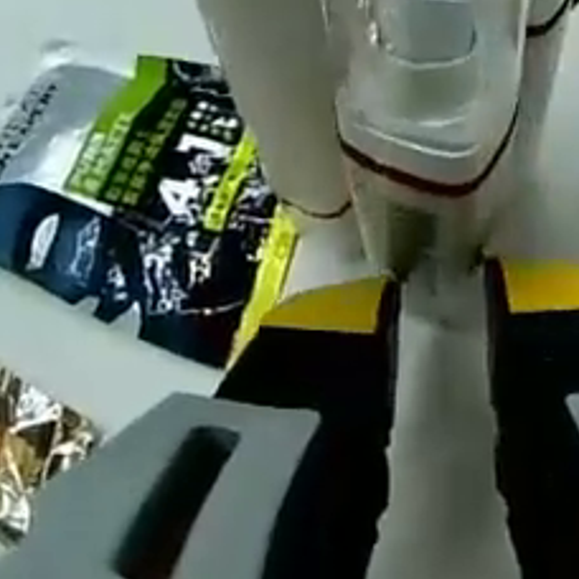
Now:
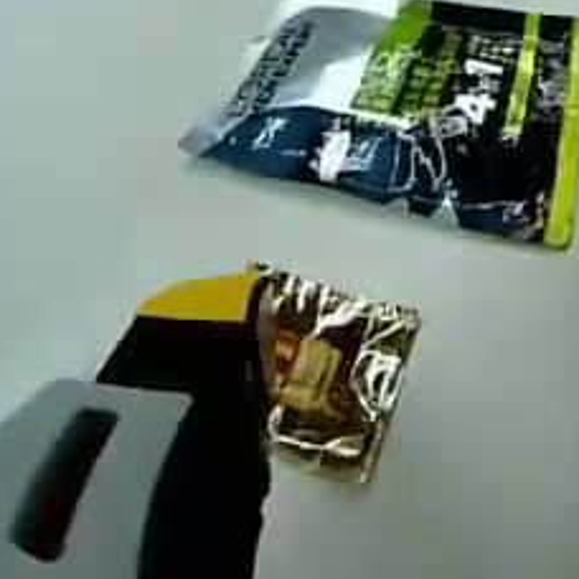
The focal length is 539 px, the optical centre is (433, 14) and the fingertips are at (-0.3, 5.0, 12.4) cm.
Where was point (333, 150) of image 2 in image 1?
[41, 236]
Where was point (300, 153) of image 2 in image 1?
[15, 238]
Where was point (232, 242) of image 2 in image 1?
out of view
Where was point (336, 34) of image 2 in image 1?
[75, 98]
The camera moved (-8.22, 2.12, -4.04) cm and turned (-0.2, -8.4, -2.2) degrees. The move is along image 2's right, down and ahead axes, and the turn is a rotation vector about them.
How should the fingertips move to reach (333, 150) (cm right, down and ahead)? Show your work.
In image 1: (41, 236)
Lens distortion: too large to triangulate
Estimated depth ≈ 20.3 cm
Right of the camera ≈ -3.9 cm
Down from the camera ≈ 5.3 cm
From the fingertips = (right, down, depth) - fingertips = (-3.9, 5.3, 20.3) - (-0.3, 5.0, 12.4) = (-3.6, 0.3, 7.9) cm
Is that point where the fingertips would close? no
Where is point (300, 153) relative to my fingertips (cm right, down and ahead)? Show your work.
In image 1: (15, 238)
Lens distortion: too large to triangulate
Estimated depth ≈ 20.3 cm
Right of the camera ≈ -5.2 cm
Down from the camera ≈ 5.5 cm
From the fingertips = (right, down, depth) - fingertips = (-5.2, 5.5, 20.3) - (-0.3, 5.0, 12.4) = (-4.9, 0.5, 7.9) cm
Is that point where the fingertips would close? no
